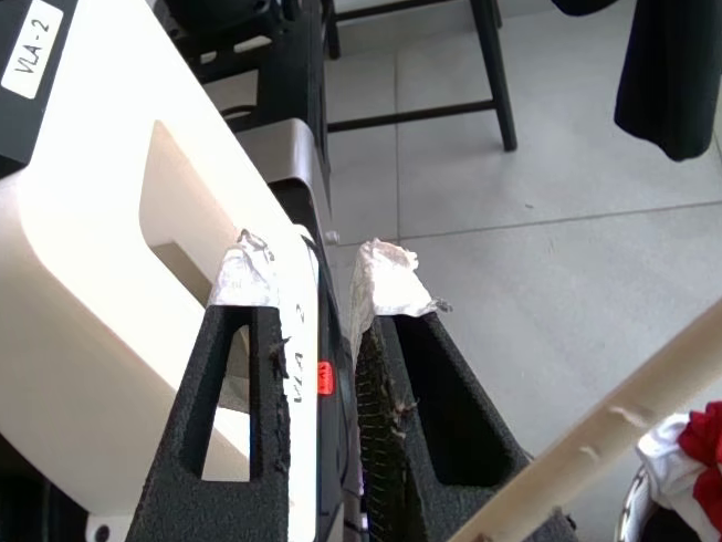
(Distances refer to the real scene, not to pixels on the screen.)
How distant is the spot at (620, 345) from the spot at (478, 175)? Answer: Looks like 48.7 cm.
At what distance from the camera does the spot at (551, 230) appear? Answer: The camera is 148.8 cm from the spot at (551, 230).
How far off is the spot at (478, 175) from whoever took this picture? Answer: 160.9 cm.
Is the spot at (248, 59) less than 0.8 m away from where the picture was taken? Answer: Yes
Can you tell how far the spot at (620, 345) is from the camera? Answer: Maybe 131.9 cm.
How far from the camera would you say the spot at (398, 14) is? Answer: Around 185.5 cm.
